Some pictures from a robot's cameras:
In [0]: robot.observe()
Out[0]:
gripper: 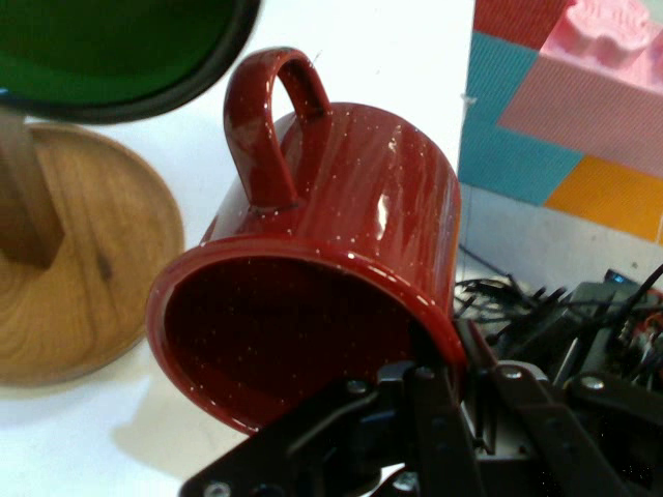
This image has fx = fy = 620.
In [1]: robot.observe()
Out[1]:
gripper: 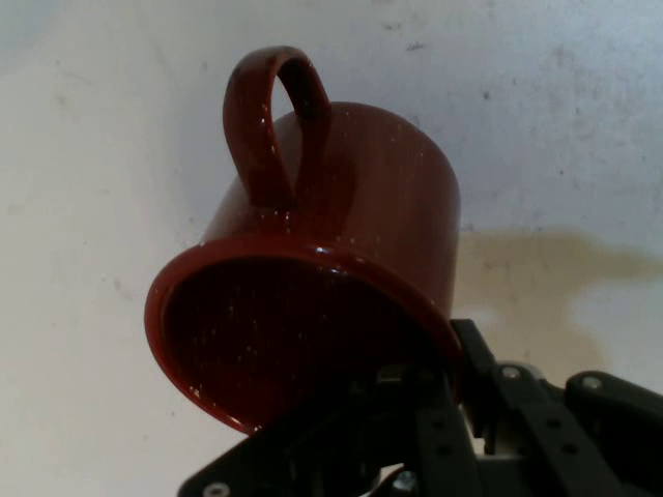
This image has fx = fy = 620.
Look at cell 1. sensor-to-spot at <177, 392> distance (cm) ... 33.9
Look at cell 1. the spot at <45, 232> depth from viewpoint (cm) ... 34.4
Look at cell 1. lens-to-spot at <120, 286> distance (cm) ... 33.6
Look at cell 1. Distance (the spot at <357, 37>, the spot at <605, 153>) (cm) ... 11.5
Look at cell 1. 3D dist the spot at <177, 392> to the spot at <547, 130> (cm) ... 22.8
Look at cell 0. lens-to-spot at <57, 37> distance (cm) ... 14.9
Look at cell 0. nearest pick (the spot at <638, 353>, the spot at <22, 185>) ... spot at <22, 185>
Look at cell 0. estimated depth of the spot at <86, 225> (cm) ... 33.8
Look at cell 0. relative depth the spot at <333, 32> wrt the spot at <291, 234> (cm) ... 30.5
